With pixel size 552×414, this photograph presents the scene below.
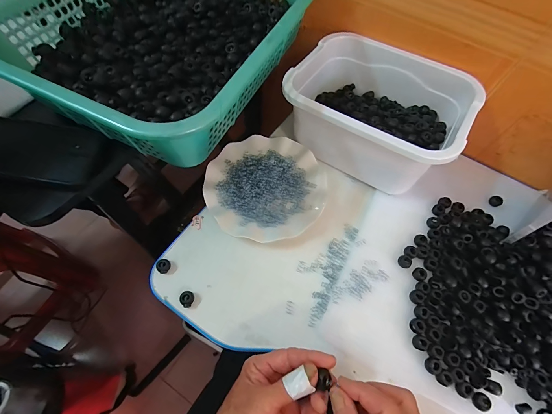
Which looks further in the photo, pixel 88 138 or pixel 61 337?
pixel 61 337

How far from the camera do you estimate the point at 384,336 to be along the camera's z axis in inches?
13.52

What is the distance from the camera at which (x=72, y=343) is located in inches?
34.78

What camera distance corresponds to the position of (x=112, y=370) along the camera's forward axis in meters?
0.879

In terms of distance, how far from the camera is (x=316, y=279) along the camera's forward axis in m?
0.377

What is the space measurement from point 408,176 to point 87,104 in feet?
1.313

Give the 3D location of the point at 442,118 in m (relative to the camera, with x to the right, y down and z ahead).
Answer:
(0.269, -0.143, 0.446)

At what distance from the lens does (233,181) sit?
1.380 feet

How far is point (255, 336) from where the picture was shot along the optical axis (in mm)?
341

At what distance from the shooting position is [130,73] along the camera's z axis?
334 mm

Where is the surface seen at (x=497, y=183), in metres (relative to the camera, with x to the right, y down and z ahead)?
(0.368, -0.039, 0.458)

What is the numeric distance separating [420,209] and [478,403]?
246mm

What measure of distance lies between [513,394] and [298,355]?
26.2 centimetres

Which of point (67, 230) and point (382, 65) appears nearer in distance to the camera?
point (382, 65)

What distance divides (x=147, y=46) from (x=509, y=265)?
555 millimetres

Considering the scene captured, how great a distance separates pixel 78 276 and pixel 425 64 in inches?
41.43

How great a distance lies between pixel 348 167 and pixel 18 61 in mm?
440

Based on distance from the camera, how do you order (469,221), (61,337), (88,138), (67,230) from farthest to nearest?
1. (67,230)
2. (61,337)
3. (469,221)
4. (88,138)

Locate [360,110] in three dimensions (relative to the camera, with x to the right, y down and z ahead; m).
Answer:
(0.139, -0.159, 0.455)

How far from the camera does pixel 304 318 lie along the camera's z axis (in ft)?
1.158

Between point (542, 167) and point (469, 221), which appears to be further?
point (542, 167)

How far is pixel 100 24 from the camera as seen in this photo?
1.193 ft

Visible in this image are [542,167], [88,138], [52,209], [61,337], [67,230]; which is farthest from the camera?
[67,230]
